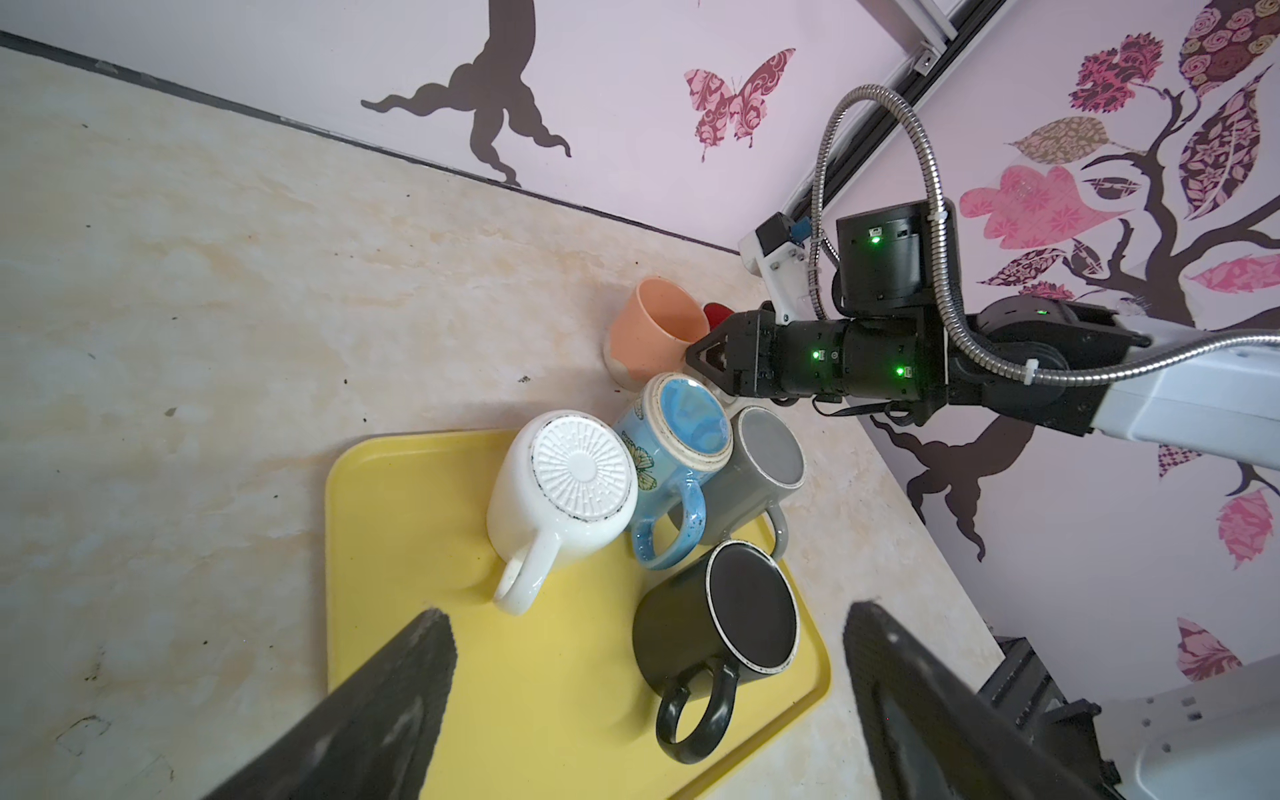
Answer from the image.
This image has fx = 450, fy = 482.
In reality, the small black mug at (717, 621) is 11.8 cm wide.
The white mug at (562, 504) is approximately 7.8 cm in width.
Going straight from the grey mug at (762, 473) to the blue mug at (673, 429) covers 8.5 cm.
